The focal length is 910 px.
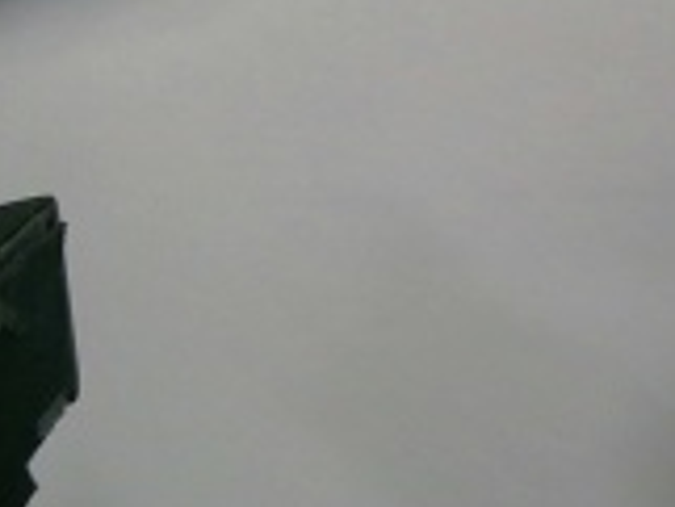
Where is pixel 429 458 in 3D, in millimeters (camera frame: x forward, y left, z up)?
(160, -16, -35)

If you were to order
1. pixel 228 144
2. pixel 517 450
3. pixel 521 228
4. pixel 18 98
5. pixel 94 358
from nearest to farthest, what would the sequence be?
pixel 517 450, pixel 521 228, pixel 94 358, pixel 228 144, pixel 18 98

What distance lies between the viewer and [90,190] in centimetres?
23.6

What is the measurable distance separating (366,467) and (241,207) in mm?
73

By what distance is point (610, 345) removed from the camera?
157 millimetres

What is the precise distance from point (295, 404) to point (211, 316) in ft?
0.102

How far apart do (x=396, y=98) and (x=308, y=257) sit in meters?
0.045

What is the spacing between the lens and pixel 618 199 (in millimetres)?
172

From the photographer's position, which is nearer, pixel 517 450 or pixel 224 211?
pixel 517 450

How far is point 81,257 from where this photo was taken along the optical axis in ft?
0.732

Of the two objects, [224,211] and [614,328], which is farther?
[224,211]

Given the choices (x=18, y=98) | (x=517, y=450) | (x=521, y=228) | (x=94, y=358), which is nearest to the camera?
(x=517, y=450)

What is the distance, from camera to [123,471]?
185 millimetres

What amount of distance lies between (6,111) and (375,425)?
0.162 metres

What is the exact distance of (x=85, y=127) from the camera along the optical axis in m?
0.251

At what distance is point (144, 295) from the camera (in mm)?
208

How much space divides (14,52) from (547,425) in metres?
0.210

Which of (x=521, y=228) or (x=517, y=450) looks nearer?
(x=517, y=450)

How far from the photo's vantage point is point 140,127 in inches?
9.54

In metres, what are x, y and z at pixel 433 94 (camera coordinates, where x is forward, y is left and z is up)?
(0.206, -0.022, 0.037)

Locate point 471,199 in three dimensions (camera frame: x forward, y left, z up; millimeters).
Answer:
(186, -28, 11)

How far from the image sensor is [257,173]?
21.5 centimetres
